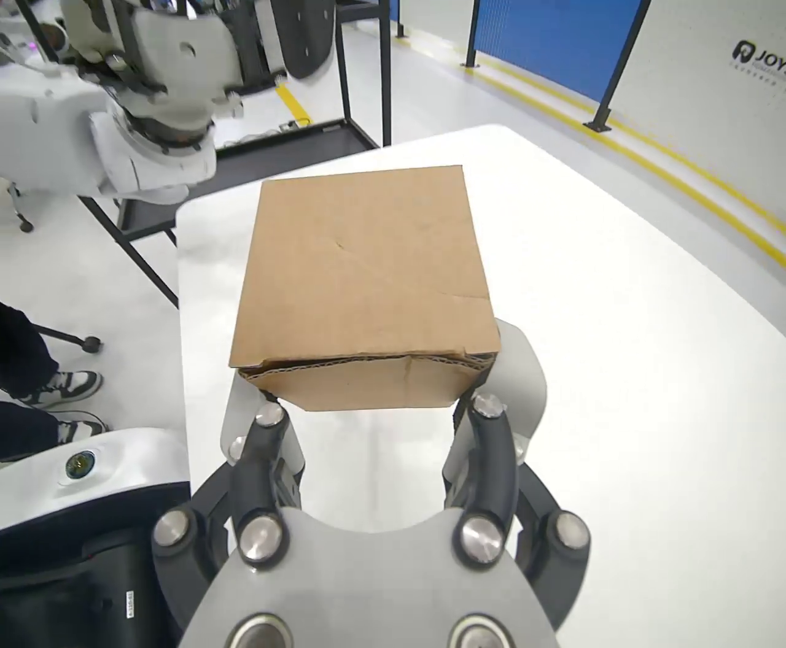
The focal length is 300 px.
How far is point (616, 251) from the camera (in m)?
0.359
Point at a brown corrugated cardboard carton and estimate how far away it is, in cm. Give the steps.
Position in the image: (364, 302)
Opposite edges: (241, 298), (486, 284)
Size in the image = √((486 − 241)² + (298 − 284)²) = 245 px
Actual size ≈ 7.3 cm
Distance from the camera = focal length × actual size / size in the image = 300 × 7.3 / 245 = 8.9 cm
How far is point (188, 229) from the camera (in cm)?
41.0
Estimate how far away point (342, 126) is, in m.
0.987
